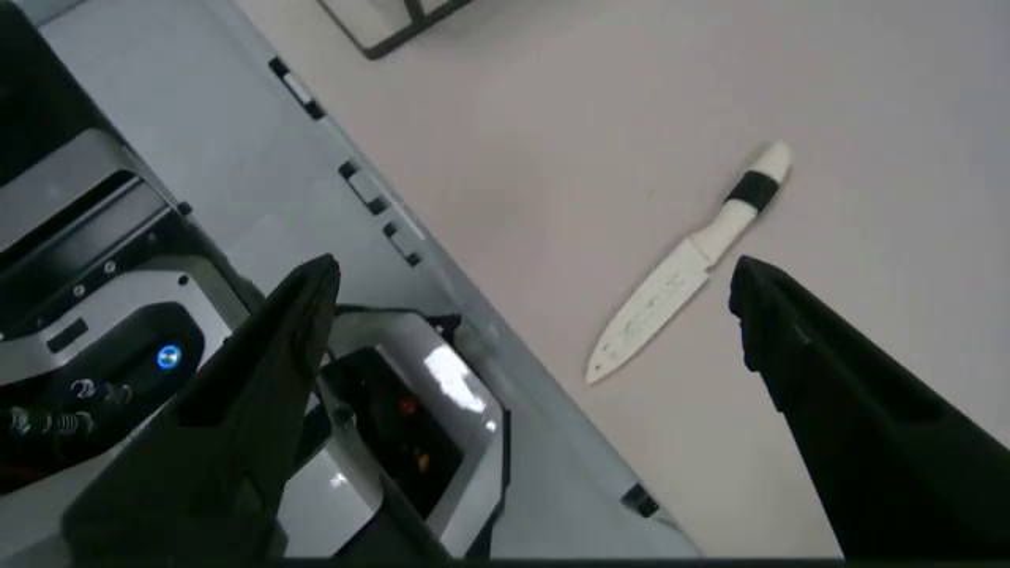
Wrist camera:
The physical width of the white knife at column 679, row 276 comes out to 2.7 centimetres.
In camera coordinates, the white knife at column 679, row 276 has a depth of 31.8 centimetres.
Along its longest axis, the white knife at column 679, row 276 measures 19.4 centimetres.
